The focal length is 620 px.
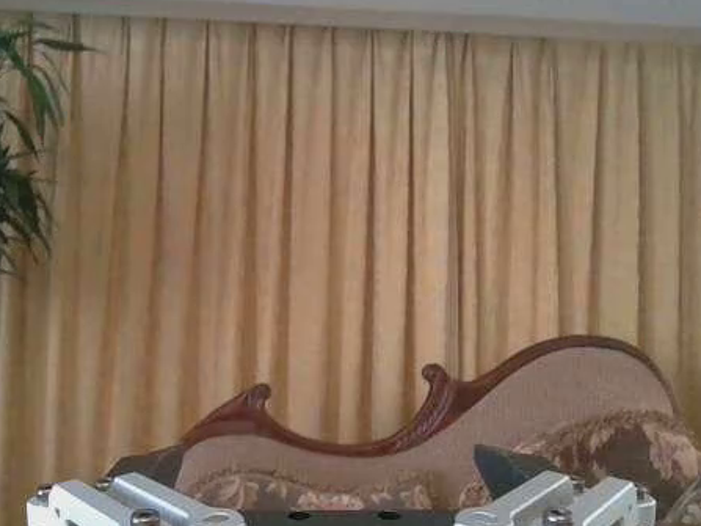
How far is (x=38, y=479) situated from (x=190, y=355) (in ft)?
2.332

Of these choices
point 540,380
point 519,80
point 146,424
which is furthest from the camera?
point 519,80

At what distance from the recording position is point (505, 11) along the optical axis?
7.995 feet

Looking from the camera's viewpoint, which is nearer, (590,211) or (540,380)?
(540,380)

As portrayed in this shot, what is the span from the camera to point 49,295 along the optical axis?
2.349m

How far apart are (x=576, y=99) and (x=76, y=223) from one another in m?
2.150

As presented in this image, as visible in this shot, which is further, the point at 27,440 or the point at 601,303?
the point at 601,303

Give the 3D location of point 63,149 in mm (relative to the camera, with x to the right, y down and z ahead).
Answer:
(-1149, -453, 2428)

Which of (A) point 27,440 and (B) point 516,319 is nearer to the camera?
(A) point 27,440

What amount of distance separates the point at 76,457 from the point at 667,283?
253.4 centimetres

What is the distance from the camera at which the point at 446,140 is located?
261.8cm

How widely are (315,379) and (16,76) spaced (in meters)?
1.698

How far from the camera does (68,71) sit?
2.470m

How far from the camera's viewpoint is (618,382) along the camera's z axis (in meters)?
2.000

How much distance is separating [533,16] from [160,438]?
215.9cm

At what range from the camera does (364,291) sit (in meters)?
2.521

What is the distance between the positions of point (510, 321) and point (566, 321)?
22.8 cm

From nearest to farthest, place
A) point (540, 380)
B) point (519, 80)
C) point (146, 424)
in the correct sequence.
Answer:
1. point (540, 380)
2. point (146, 424)
3. point (519, 80)

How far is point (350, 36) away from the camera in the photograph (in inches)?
104.55

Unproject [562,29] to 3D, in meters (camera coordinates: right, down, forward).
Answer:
(0.856, -0.947, 2.678)

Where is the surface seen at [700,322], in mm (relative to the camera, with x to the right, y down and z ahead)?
(1461, 256, 2698)

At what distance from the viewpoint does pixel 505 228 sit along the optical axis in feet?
8.782

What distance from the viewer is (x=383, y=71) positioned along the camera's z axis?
8.702ft
